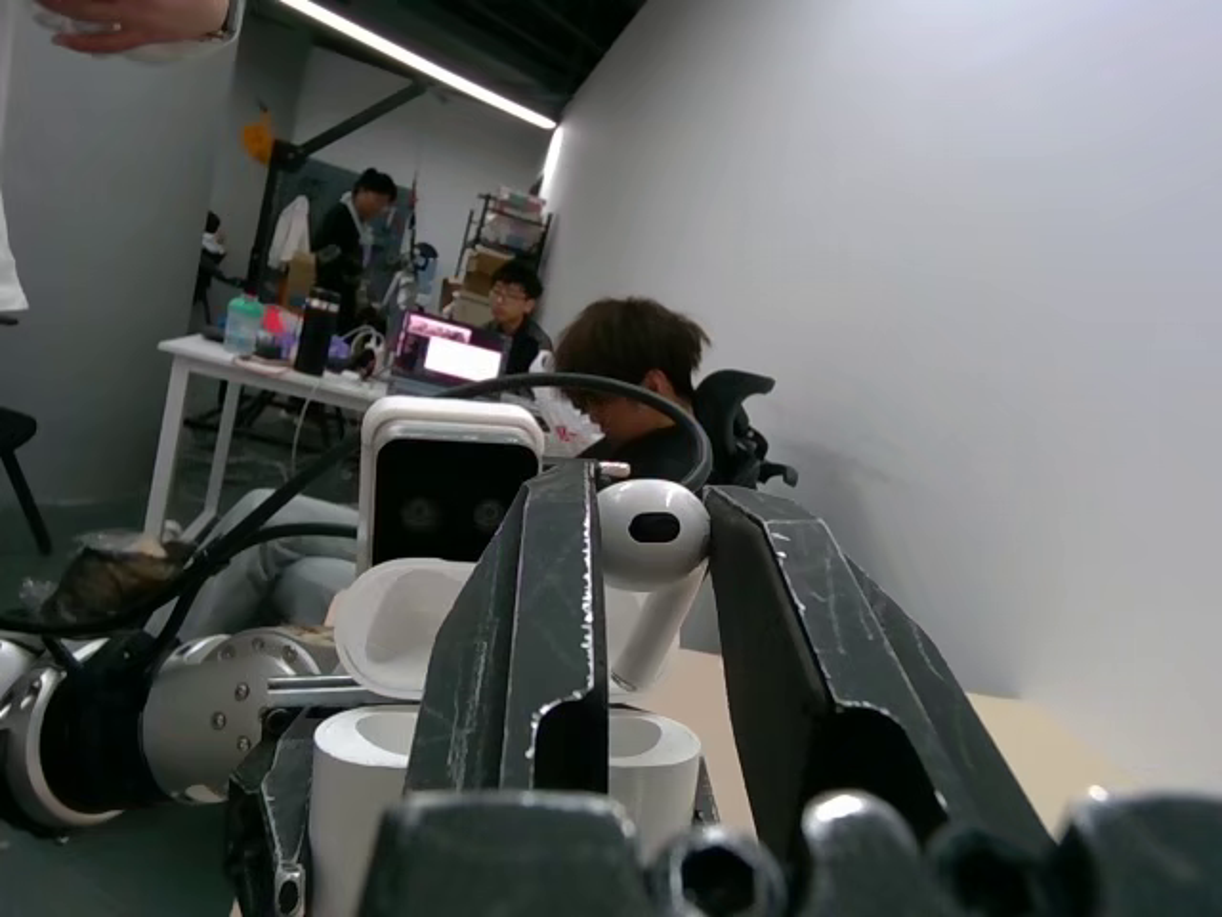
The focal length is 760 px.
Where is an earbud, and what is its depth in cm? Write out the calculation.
Location: (655, 524)
Edge pixels: (651, 481), (659, 588)
Size in the image = sqrt((659 - 651)**2 + (588 - 481)**2) = 107 px
Physical size ~ 1.4 cm
Depth = focal length * physical size / size in the image = 760 * 1.4 / 107 = 9.9 cm
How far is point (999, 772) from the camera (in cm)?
5.8
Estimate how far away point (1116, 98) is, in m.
0.90
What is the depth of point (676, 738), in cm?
11.5
